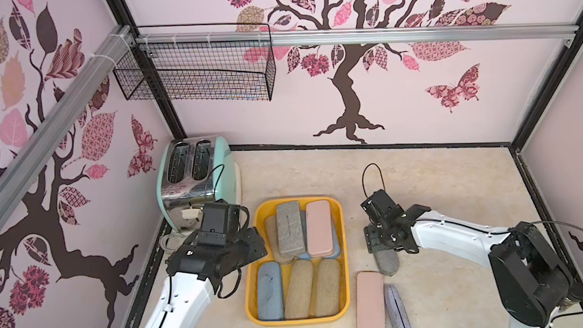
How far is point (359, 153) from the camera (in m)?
1.229
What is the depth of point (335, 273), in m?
0.899
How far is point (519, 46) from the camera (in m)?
1.024
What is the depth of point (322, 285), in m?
0.874
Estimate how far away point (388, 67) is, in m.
1.064
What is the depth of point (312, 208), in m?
0.991
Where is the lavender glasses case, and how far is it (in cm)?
(397, 311), 81.2 cm
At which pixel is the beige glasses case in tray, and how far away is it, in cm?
(326, 288), 86.8 cm
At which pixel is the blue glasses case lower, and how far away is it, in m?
(304, 256), 0.920 m
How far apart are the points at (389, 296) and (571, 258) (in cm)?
58.3
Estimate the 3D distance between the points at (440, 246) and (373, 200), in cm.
18.0
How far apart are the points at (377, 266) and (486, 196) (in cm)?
44.1
